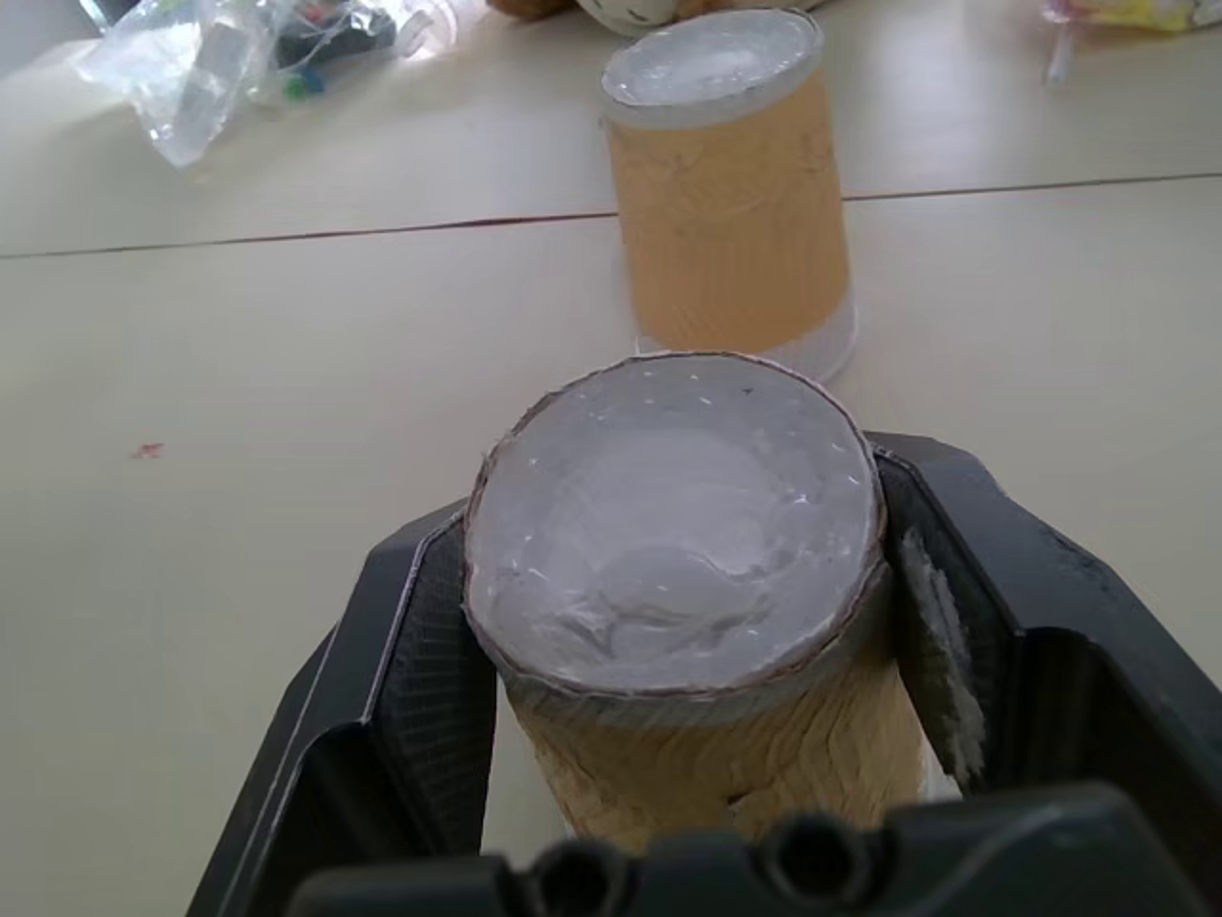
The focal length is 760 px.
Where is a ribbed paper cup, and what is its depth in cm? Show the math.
Location: (680, 581)
Endpoints: (479, 634), (886, 569)
Size in the image = √((886 - 479)² + (634 - 569)²) = 412 px
Physical size ≈ 4.1 cm
Depth = focal length · physical size / size in the image = 760 · 4.1 / 412 = 7.6 cm
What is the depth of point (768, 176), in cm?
17.6
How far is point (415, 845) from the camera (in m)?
0.07
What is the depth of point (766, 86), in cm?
16.7
